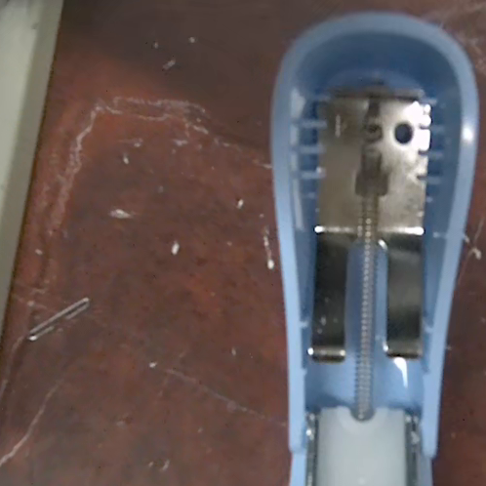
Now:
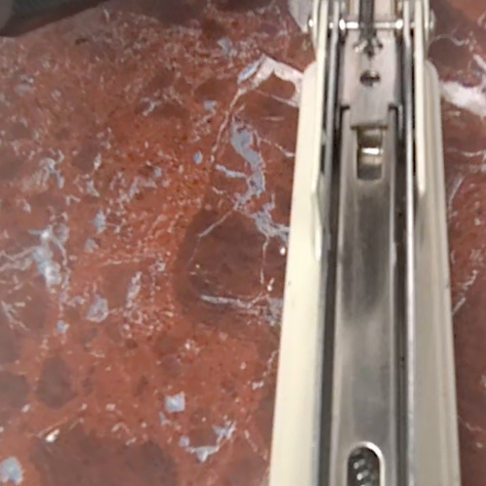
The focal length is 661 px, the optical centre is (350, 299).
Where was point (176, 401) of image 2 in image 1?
out of view
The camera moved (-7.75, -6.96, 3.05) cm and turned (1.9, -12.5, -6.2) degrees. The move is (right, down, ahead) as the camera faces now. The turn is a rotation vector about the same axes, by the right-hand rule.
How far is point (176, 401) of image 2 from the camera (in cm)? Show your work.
Match in image 1: out of view, so can't triangulate
Depth by eye ≈ 14.1 cm
